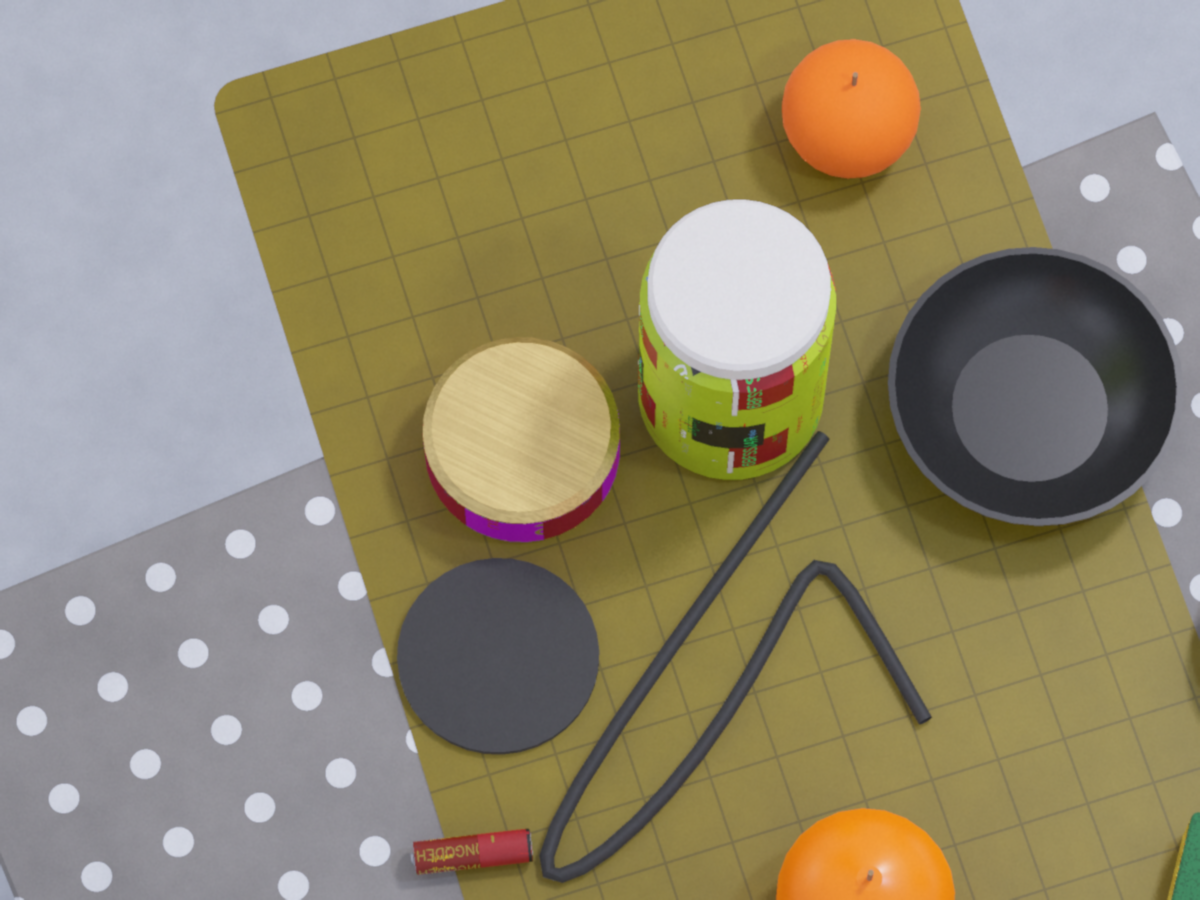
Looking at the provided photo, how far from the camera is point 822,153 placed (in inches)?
81.99

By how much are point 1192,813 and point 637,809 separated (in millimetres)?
237

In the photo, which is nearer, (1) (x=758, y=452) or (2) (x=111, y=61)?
(1) (x=758, y=452)

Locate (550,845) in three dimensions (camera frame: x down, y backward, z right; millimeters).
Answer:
(168, -2015, -21)

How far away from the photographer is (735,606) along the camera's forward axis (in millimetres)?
2056

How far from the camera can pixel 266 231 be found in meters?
2.112

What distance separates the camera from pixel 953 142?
2125 millimetres

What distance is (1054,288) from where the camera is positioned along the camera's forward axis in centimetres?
208.3

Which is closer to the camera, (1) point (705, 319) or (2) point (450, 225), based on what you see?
(1) point (705, 319)

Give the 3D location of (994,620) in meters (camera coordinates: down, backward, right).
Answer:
(0.074, -2.053, 0.170)

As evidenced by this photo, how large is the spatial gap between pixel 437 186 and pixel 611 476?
163mm

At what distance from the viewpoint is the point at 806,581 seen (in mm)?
2053

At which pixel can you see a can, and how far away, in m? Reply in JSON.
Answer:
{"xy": [521, 439], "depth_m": 2.043}

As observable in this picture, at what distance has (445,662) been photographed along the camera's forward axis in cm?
204.3

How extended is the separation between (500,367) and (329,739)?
176mm

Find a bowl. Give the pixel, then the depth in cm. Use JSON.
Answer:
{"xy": [1035, 386], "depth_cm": 208.4}

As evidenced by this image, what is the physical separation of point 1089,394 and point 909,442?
0.304 feet

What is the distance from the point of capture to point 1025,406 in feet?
6.826
